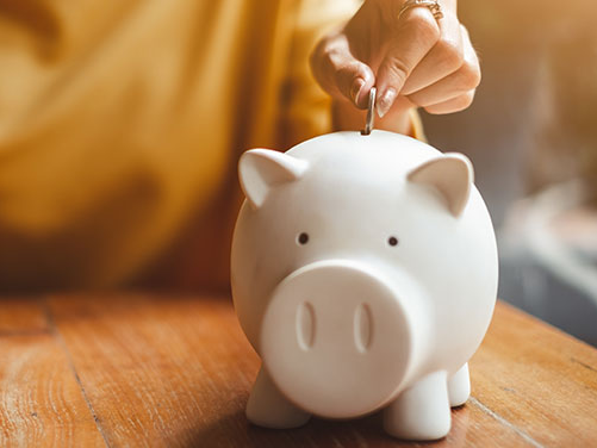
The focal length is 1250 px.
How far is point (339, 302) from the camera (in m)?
0.579
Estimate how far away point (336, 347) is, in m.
0.583
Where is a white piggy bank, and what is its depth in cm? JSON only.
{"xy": [362, 281], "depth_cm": 57.4}
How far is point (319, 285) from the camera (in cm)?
57.8
